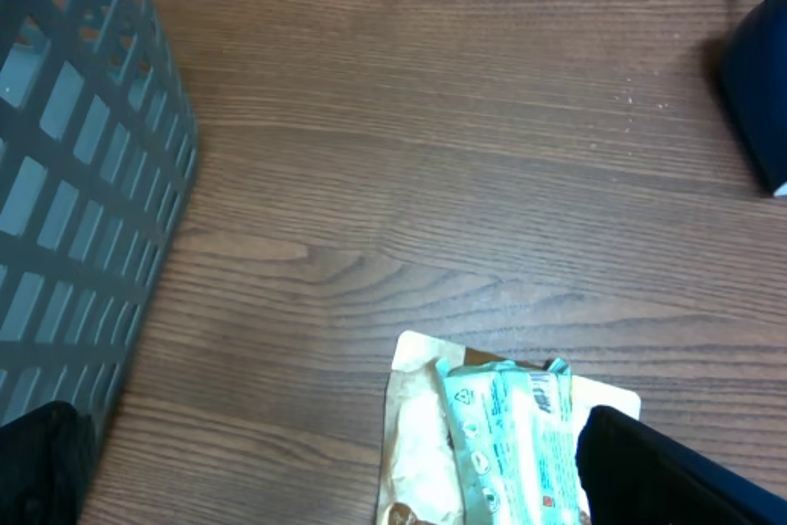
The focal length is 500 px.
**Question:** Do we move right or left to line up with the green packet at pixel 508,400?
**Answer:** I'd say right.

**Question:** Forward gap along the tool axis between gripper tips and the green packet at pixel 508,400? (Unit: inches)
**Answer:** About 5.9 inches along the axis.

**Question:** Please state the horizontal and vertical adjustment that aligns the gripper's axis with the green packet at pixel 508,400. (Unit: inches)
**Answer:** Move 4.2 inches to the right and 5.0 inches down.

